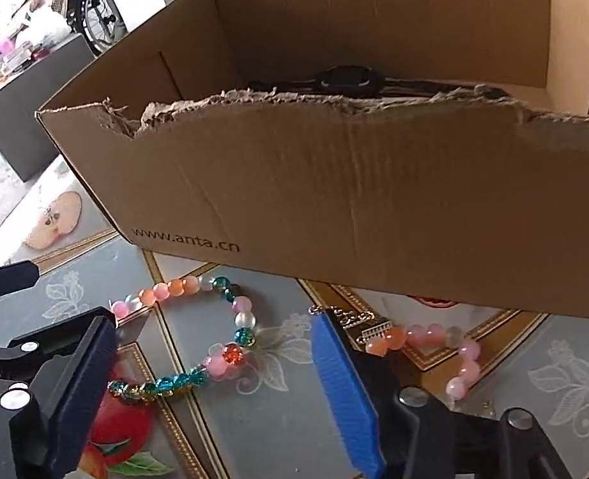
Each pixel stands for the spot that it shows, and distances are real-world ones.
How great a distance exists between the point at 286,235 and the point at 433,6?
0.220 meters

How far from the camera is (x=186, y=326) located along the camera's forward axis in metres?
0.207

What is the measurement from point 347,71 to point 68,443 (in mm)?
333

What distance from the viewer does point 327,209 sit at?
0.167m

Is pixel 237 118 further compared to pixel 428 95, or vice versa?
pixel 428 95

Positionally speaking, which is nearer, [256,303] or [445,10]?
[256,303]

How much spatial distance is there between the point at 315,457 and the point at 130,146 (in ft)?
0.533

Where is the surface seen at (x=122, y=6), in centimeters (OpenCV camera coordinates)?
(-80.2, -117.2, 156.4)

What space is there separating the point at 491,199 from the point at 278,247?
0.347 ft

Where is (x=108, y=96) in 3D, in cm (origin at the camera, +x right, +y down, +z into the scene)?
(-11.7, -9.3, 22.1)

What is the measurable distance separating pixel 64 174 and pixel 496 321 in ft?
1.263

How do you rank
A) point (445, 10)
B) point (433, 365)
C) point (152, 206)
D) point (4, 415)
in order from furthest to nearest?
1. point (445, 10)
2. point (152, 206)
3. point (433, 365)
4. point (4, 415)

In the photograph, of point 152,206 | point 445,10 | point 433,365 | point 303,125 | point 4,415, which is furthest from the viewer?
point 445,10

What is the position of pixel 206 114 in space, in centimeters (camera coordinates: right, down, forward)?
(-3.2, -4.7, 13.8)

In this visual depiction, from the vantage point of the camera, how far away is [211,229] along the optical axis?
7.97 inches

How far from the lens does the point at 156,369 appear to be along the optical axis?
0.192 meters

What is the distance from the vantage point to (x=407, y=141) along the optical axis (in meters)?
0.129

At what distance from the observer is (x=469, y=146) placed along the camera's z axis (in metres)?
0.123

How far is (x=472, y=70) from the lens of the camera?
283 mm

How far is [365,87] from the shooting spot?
0.303 metres

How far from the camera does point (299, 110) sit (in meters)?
0.128

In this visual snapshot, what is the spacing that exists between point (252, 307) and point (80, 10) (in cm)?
219.9

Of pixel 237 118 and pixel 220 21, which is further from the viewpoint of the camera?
pixel 220 21
